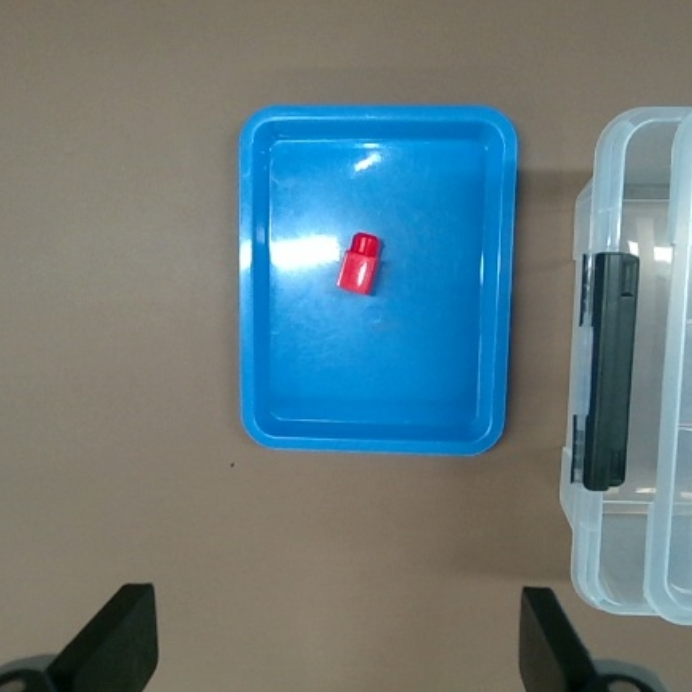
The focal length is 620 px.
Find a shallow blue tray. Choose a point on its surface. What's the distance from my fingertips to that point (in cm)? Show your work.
Where the fingertips would meet: pixel (337, 623), depth ≈ 16.4 cm
Shallow blue tray: pixel (394, 367), depth ≈ 63.7 cm
Ahead = object depth - fingertip depth = 63.7 - 16.4 = 47.3 cm
Right of the fingertips ≈ 2.9 cm
Down from the fingertips ≈ -8.5 cm
Distance = √(ahead² + right² + down²) = √(47.3² + 2.9² + (-8.5)²) = 48.1 cm
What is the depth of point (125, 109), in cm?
61.4
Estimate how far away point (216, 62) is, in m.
0.60
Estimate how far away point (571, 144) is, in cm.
59.9
